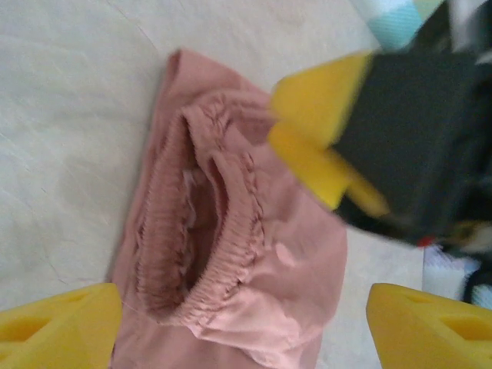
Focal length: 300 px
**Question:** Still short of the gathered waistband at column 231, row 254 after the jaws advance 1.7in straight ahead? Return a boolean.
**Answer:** True

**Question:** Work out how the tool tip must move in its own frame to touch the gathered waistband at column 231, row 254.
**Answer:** Left 0.3in; down 2.3in; forward 3.7in

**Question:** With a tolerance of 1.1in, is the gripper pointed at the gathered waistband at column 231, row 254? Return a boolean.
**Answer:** False

